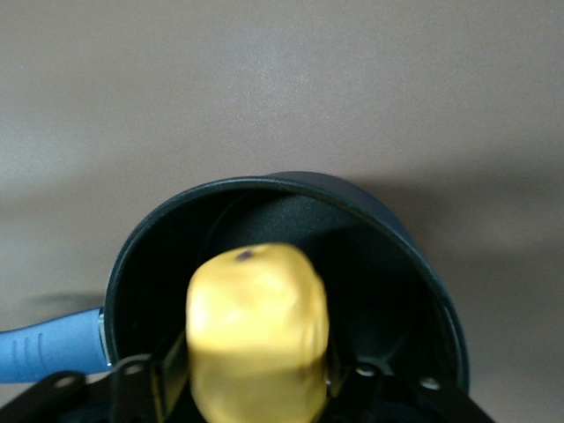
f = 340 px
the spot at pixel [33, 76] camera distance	25.7 centimeters
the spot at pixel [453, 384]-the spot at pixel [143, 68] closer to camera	the spot at pixel [453, 384]
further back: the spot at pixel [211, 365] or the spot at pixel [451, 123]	the spot at pixel [451, 123]
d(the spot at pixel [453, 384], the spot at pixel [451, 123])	14.3 centimeters
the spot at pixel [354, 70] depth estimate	20.1 centimeters
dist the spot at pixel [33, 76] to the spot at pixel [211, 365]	26.5 centimeters
